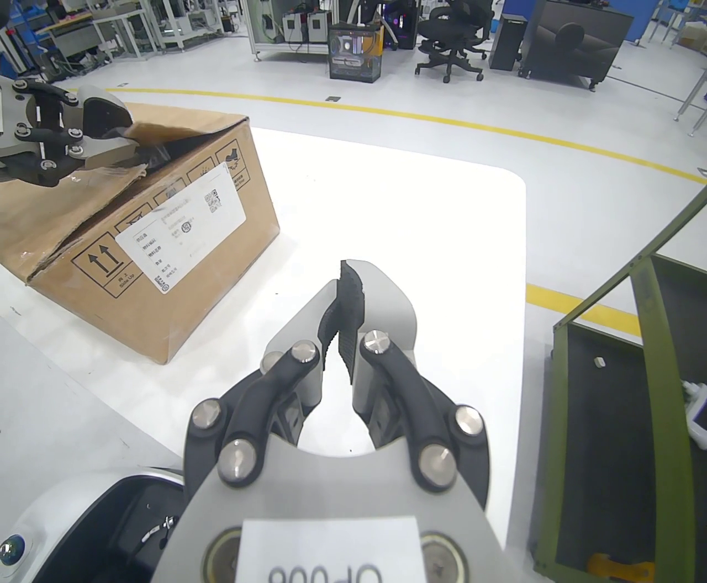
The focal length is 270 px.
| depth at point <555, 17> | 210 cm |
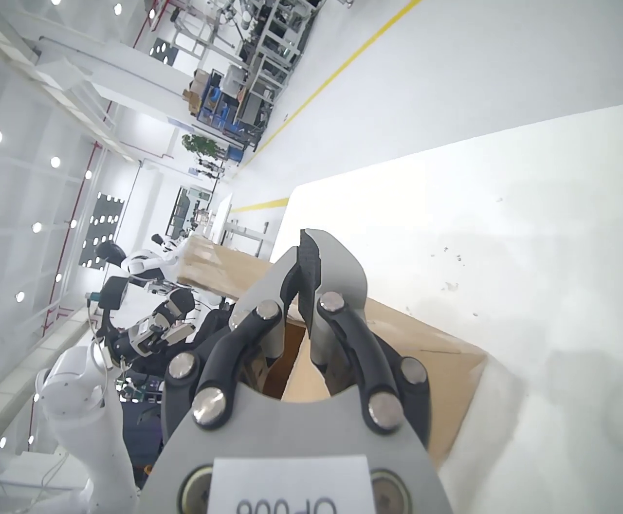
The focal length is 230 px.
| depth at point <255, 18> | 365 cm |
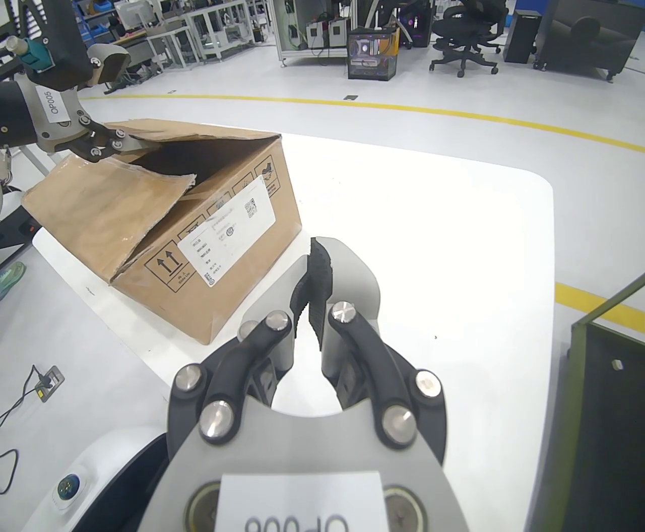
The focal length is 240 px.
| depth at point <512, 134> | 157 cm |
